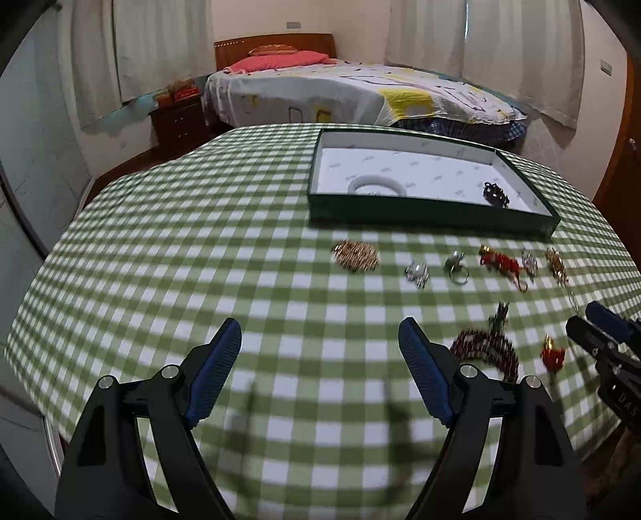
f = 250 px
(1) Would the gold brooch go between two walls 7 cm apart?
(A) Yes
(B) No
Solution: A
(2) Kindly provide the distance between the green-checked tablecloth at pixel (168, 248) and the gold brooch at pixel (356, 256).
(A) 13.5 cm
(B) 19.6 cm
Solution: B
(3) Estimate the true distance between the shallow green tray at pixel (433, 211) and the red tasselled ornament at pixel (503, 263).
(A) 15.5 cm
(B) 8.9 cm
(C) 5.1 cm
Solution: B
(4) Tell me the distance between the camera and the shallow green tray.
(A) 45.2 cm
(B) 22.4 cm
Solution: B
